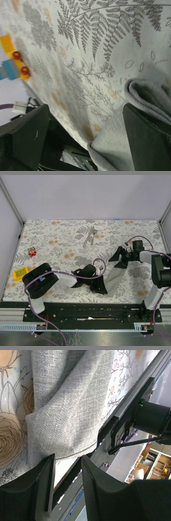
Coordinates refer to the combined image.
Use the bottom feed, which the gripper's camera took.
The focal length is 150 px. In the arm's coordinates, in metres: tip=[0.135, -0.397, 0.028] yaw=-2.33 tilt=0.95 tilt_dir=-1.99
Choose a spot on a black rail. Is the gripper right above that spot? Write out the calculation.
Black rail: at (131, 407)
Going straight down, the gripper lands at: (66, 456)
Gap right in the image ≈ 0.217 m
Gap up in the image ≈ -0.023 m (measured in the arm's xy plane; from this camera angle, the point appears above the landing spot)
Image right, in the arm's axes = (cos(yaw), sin(yaw)) = (cos(-2.33), sin(-2.33)) = (-0.688, -0.725)
Image up, in the arm's axes = (-sin(yaw), cos(yaw)) = (0.725, -0.688)
Move = gap right × image right + gap up × image up = 0.217 × (-0.688, -0.725) + (-0.023) × (0.725, -0.688) = (-0.166, -0.142) m
New position = tip + move = (0.135, -0.397) + (-0.166, -0.142) = (-0.031, -0.539) m
Length of the move = √((-0.166)² + (-0.142)²) = 0.218 m
Lined up (within 0.02 m)? 0.218 ≥ 0.02, so no
